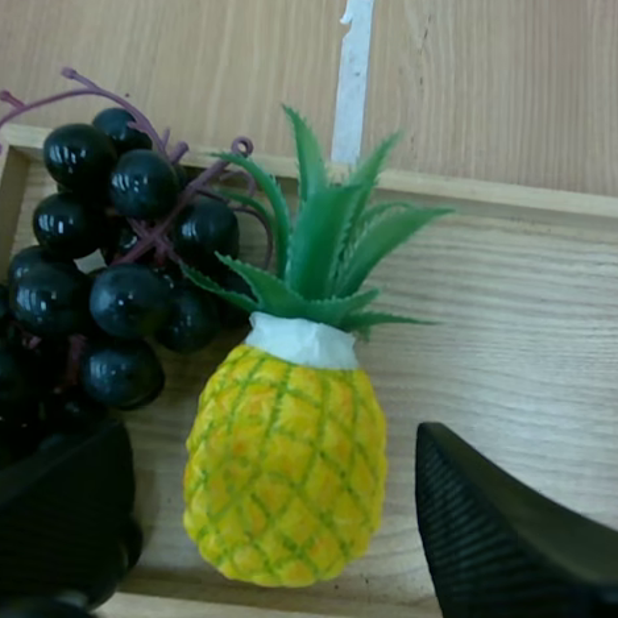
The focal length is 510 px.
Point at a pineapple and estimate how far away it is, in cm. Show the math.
Pixel: (285, 473)
Edges: (242, 579), (328, 181)
Size in the image = √((328 - 242)² + (579 - 181)²) = 407 px
Actual size ≈ 10.5 cm
Depth = focal length · actual size / size in the image = 510 · 10.5 / 407 = 13.2 cm
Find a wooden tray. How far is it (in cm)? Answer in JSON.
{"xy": [558, 361], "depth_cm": 19.2}
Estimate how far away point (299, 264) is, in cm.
14.1
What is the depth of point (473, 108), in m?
0.217
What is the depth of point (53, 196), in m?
0.155
